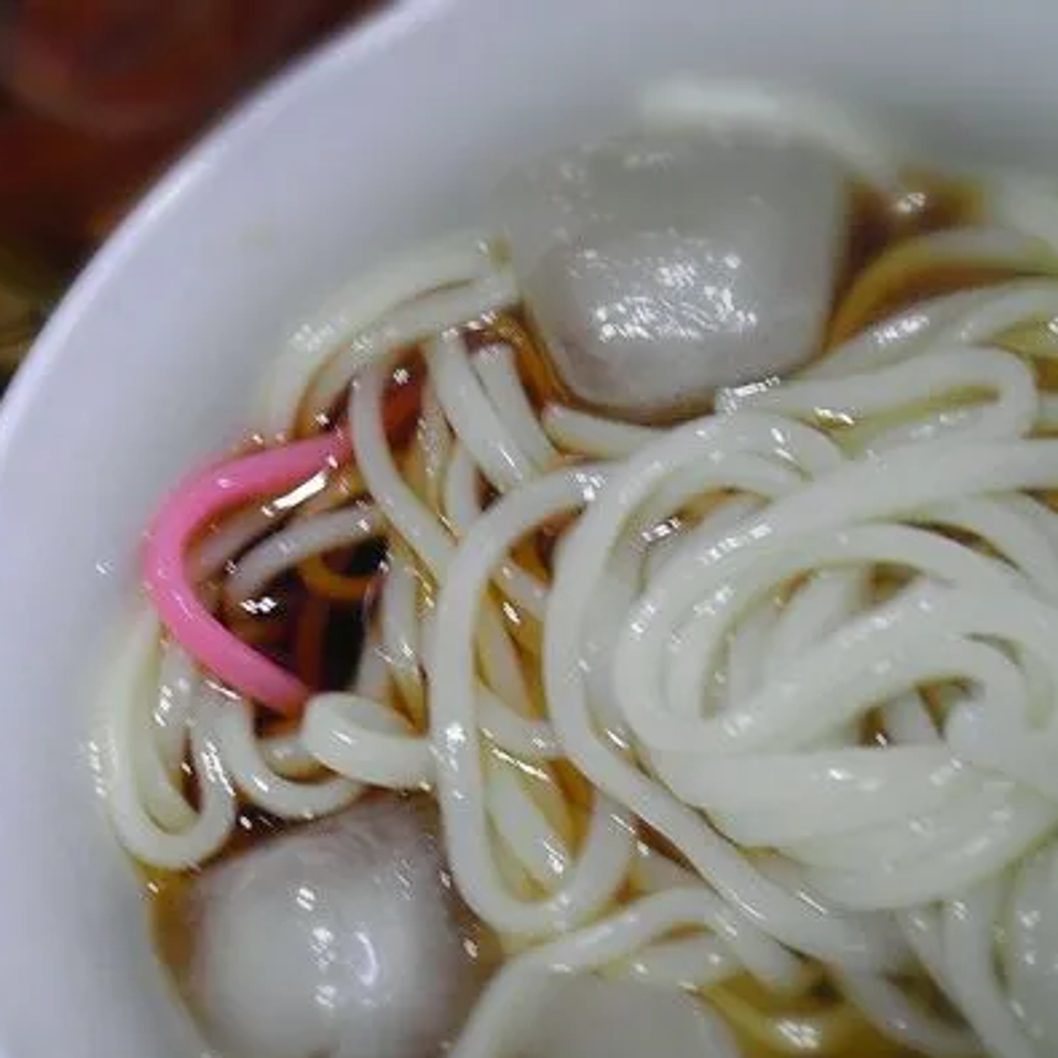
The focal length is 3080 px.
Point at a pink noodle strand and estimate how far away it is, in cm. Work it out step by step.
Pixel: (191, 523)
Endpoints: (210, 673), (247, 454)
Apparent size = √((247 - 210)² + (673 - 454)²) = 222 px
Physical size ≈ 1.9 cm
Depth = focal length × physical size / apparent size = 3080 × 1.9 / 222 = 26.4 cm
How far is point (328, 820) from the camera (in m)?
0.265
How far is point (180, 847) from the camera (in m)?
0.264
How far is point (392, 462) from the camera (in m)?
0.271
